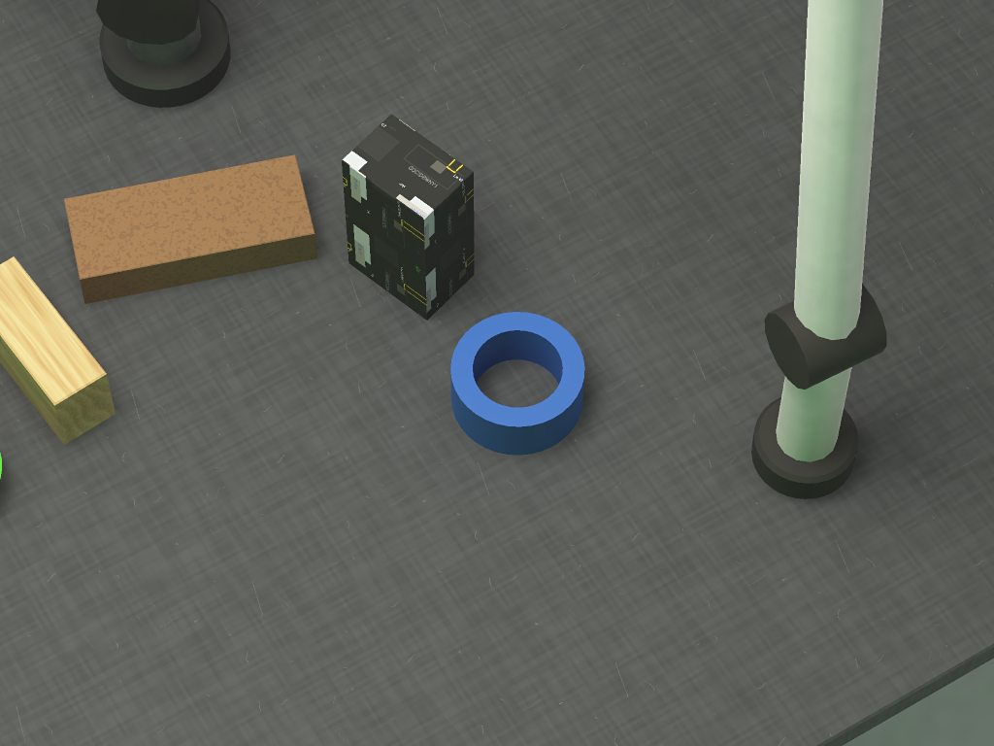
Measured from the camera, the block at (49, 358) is 8 ft away.
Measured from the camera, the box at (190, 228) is 9 ft away.
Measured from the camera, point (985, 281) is 9 ft away.
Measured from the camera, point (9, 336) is 8 ft away.
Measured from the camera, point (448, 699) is 8 ft away.
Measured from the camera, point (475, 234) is 9 ft away.
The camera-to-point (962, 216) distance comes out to 9 ft.
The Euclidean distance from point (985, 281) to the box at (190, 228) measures 2 ft.
